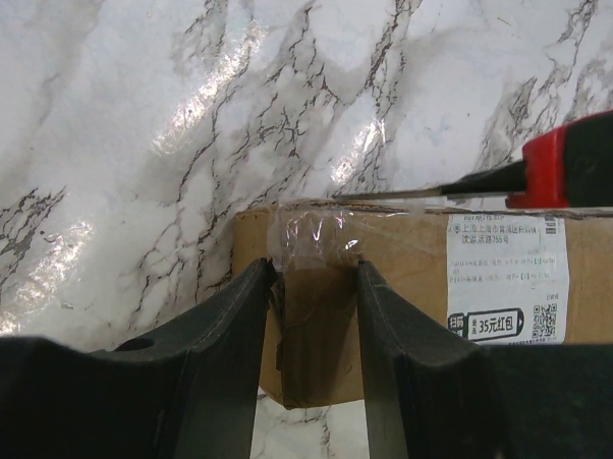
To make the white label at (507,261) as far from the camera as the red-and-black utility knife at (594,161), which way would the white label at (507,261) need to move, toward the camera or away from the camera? toward the camera
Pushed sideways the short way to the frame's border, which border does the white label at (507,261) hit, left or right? right
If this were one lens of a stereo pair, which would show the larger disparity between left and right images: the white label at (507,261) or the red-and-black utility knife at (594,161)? the red-and-black utility knife
